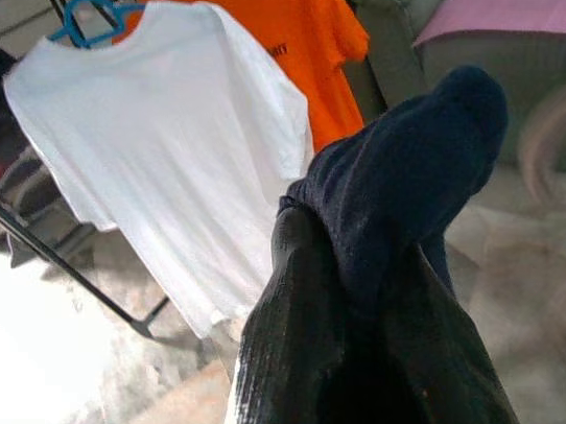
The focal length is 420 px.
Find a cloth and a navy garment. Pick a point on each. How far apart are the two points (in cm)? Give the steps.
Cloth: at (169, 134), depth ≈ 72.8 cm
Navy garment: at (385, 188), depth ≈ 6.9 cm
Difference in the image plane ≈ 28.6 cm
Depth difference = 72.8 − 6.9 = 65.9 cm
Distance = √(difference in the image plane² + depth difference²) = √(28.6² + 65.9²) = 71.8 cm
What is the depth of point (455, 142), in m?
0.073
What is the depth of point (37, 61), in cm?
64.8
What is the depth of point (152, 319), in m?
1.129
